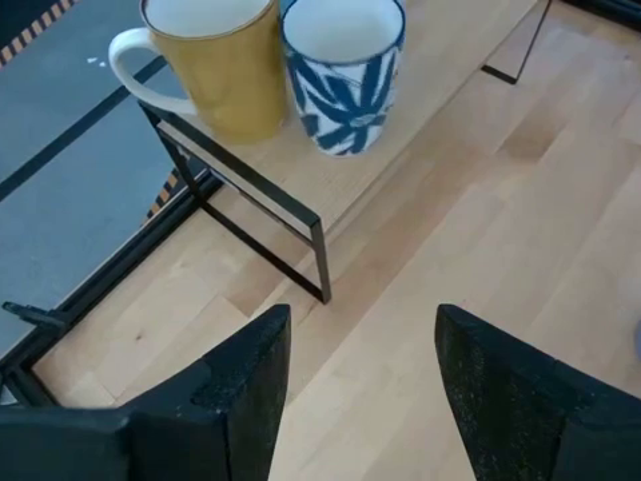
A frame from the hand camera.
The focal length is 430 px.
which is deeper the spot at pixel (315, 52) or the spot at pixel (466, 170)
The spot at pixel (466, 170)
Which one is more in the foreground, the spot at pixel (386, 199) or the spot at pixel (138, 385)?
The spot at pixel (138, 385)
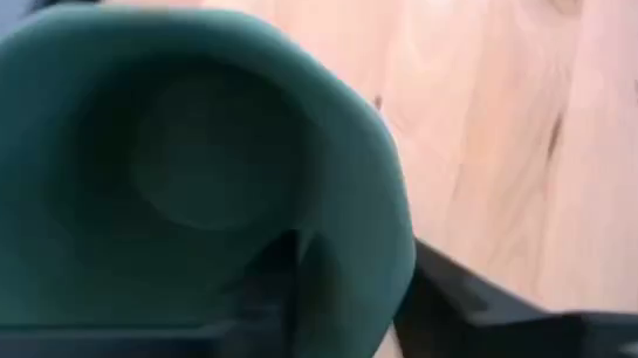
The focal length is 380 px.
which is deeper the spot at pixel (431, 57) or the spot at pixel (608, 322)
The spot at pixel (431, 57)
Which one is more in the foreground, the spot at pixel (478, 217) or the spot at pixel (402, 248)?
The spot at pixel (402, 248)
